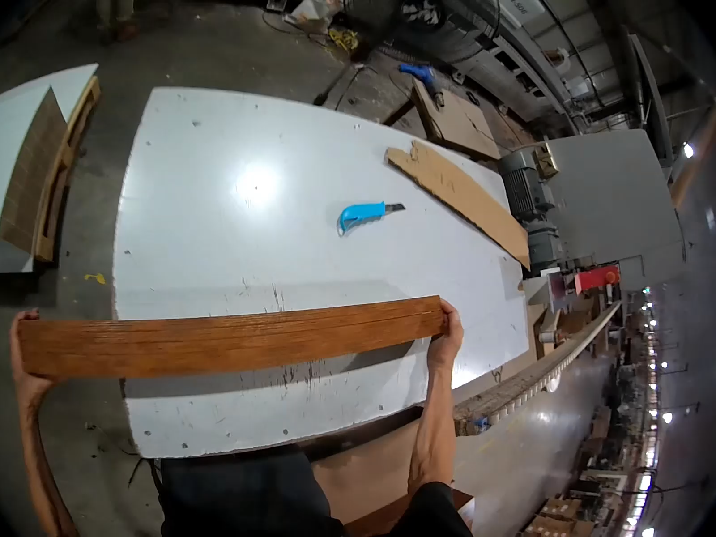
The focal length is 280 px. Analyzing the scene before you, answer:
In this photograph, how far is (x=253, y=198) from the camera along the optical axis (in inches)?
18.22

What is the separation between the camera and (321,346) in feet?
1.320

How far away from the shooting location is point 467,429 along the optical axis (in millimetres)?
515

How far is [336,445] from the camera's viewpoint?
3.830 ft

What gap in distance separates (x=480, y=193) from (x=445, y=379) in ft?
2.058

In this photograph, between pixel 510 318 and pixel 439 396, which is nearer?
pixel 439 396

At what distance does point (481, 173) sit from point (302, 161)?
2.269 feet

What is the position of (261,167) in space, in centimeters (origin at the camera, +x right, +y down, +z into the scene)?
(-18.2, -19.1, 48.0)

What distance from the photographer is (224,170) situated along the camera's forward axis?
0.444 m

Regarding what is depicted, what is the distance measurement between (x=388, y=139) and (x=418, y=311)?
1.464 ft

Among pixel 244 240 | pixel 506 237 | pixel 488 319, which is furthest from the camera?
pixel 506 237

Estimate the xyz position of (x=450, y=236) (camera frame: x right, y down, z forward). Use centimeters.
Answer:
(25.2, -8.8, 72.6)

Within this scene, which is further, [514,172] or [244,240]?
[514,172]

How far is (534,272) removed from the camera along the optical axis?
101.4 centimetres

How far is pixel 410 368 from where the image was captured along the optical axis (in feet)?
1.898

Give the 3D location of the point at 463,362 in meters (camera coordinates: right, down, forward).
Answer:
(0.284, 0.250, 0.677)

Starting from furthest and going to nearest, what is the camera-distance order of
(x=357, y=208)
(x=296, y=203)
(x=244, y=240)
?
(x=357, y=208) > (x=296, y=203) > (x=244, y=240)

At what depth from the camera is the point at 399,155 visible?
66.1cm

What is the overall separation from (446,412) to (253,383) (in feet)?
1.120

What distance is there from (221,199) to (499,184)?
0.990m

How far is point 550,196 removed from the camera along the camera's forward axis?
104.5cm

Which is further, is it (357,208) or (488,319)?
(488,319)

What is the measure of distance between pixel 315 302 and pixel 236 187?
252 millimetres
